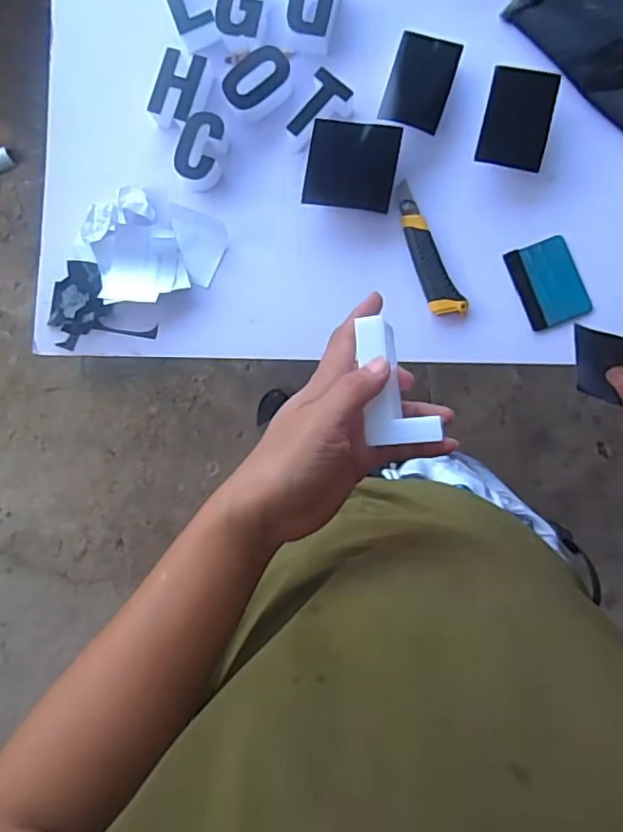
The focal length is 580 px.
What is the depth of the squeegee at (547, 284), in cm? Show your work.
Endpoints: (531, 245), (564, 324)
Actual size ≈ 10.1 cm
Size in the image = √((564 - 531)² + (324 - 245)²) = 86 px
Depth = focal length · actual size / size in the image = 580 · 10.1 / 86 = 68.1 cm
